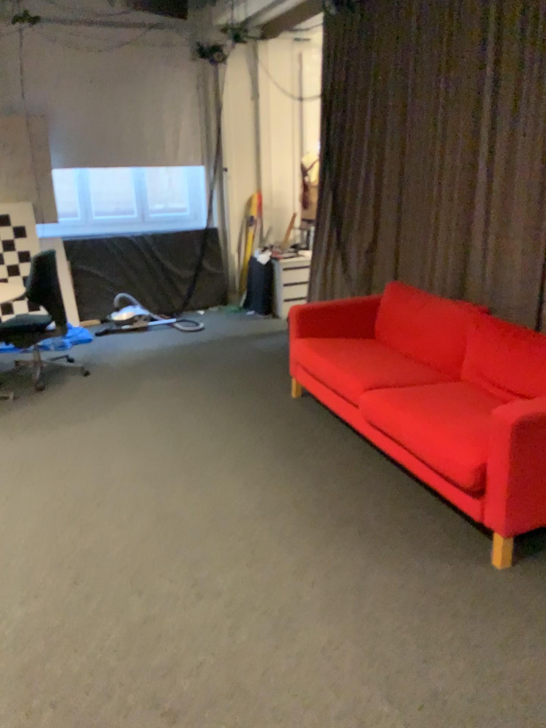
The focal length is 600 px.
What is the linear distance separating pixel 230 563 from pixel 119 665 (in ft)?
1.95

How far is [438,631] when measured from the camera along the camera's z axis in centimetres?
200

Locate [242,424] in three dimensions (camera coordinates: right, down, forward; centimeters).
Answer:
(-19, 42, 366)

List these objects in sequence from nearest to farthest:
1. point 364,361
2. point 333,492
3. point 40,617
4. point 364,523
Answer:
point 40,617 < point 364,523 < point 333,492 < point 364,361

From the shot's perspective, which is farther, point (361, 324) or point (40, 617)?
point (361, 324)

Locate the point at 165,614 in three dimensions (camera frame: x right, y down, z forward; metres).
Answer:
(-0.38, 0.91, 2.10)

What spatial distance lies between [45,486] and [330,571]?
5.04 feet

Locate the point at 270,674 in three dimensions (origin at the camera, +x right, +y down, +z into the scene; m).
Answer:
(-0.01, 0.98, 1.83)

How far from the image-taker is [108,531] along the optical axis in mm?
2592

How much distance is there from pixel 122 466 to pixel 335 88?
3.51 meters

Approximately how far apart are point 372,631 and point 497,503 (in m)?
0.65

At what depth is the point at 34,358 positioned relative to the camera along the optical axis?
462 centimetres

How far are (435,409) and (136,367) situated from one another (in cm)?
271

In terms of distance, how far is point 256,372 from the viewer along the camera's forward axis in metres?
4.56

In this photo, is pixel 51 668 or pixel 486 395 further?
pixel 486 395

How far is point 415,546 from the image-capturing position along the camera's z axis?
243 cm

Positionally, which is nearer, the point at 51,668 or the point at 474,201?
the point at 51,668

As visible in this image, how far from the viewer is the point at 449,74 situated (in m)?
3.73

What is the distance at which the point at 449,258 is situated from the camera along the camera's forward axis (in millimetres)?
3980

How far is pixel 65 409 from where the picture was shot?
155 inches

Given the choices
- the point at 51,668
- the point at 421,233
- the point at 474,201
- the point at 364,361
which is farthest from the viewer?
the point at 421,233

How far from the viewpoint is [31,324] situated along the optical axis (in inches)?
174

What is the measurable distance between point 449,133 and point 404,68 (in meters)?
0.69
